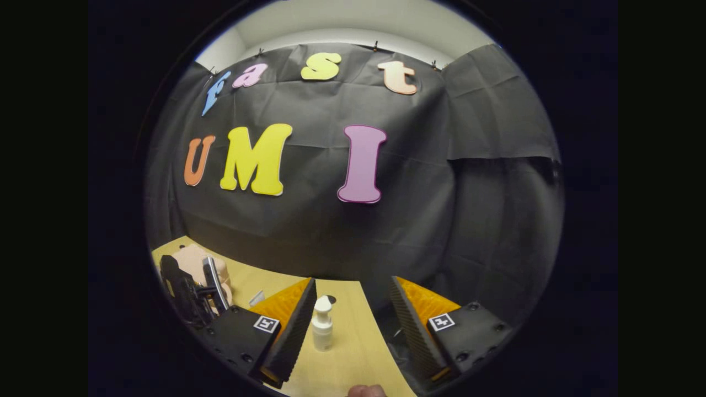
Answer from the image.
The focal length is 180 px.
Input: Given 450 millimeters, is the point at (258,146) nearer the camera than that?
a) No b) Yes
Output: a
Input: Checking: how far is the point at (338,280) from my camera right now?
a) 446 millimeters b) 767 millimeters
Output: b
Input: Need depth of the point at (393,154) from the camera.
a) 1220 millimeters b) 690 millimeters
Output: b
Input: How far apart are the point at (338,280) and the point at (393,154) in real space, point to point?
a) 408 millimeters b) 667 millimeters
Output: b
